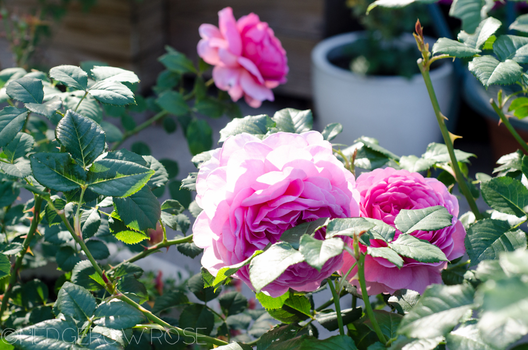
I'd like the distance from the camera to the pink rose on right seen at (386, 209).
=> roughly 16.9 in
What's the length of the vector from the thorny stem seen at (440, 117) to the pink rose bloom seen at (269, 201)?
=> roughly 5.9 in
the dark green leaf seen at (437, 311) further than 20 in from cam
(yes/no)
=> no
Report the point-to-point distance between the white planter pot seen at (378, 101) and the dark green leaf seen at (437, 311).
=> roughly 45.7 in
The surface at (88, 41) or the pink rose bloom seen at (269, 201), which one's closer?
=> the pink rose bloom seen at (269, 201)
